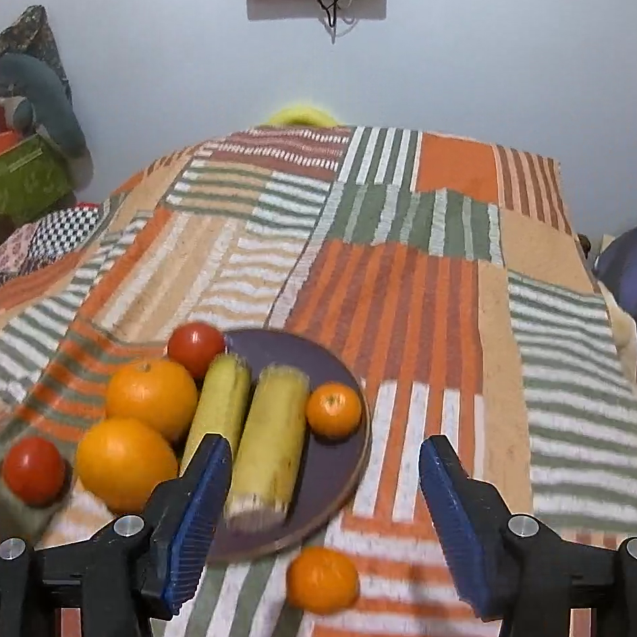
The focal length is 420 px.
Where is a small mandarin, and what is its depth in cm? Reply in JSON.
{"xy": [333, 409], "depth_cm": 25.4}
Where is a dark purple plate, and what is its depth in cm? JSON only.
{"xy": [335, 484], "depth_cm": 23.5}
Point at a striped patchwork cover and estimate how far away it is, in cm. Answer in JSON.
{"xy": [402, 288], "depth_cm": 39.6}
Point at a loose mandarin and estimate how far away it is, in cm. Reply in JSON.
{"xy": [322, 579], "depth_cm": 18.1}
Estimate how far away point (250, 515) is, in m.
0.21
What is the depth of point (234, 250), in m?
0.45
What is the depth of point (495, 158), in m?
0.55
